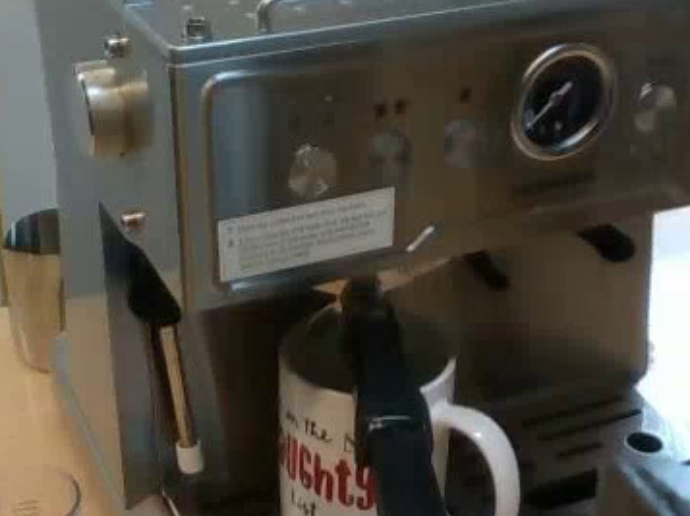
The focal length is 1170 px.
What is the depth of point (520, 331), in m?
0.64
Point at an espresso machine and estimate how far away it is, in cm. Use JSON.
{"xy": [497, 41], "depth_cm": 41.4}
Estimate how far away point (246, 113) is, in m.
0.39
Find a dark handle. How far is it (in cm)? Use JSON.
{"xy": [393, 439], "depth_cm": 40.6}
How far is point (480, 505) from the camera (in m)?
0.59
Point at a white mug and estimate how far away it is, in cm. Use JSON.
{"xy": [329, 515], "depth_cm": 54.2}
